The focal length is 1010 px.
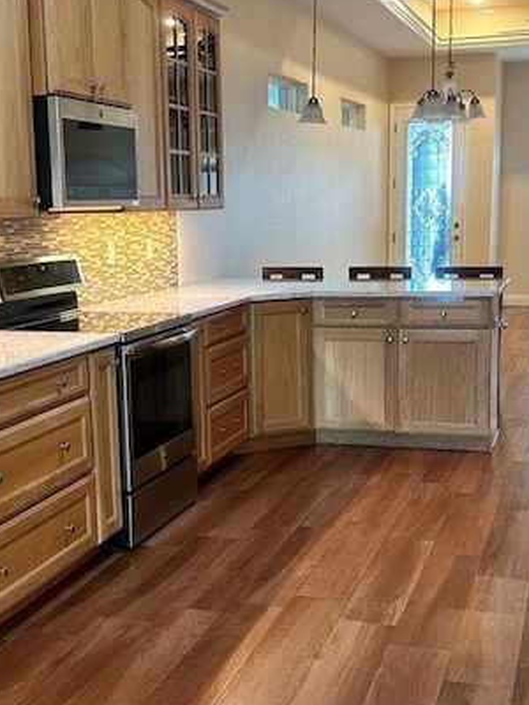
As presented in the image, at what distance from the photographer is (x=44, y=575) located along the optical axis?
11.0ft

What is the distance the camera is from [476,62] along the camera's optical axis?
11082mm

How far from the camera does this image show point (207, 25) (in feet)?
18.1

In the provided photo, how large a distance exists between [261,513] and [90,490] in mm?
1059

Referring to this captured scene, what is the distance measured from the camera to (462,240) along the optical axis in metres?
11.4

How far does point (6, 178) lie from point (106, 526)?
1334 mm

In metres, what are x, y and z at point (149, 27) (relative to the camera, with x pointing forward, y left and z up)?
(4.78, 0.54, 1.52)

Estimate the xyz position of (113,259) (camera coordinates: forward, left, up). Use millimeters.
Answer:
(5023, 749, 458)

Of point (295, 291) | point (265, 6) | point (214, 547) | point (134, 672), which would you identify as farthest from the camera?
point (265, 6)

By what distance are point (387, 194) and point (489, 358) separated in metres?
6.30

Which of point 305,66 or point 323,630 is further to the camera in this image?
point 305,66

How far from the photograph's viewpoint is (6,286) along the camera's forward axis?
13.1ft

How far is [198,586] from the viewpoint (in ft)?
12.1

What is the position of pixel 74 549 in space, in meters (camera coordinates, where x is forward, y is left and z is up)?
(3.56, 0.67, -0.70)

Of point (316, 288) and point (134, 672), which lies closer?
point (134, 672)

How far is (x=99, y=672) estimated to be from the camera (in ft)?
9.83

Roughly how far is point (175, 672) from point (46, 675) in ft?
1.25

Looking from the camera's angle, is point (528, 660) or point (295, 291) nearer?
point (528, 660)

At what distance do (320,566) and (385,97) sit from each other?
8335 millimetres

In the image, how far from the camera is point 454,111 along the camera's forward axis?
5954mm

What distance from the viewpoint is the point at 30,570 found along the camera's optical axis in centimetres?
328

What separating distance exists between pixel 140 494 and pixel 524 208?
361 inches

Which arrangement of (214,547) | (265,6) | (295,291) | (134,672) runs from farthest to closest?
(265,6)
(295,291)
(214,547)
(134,672)
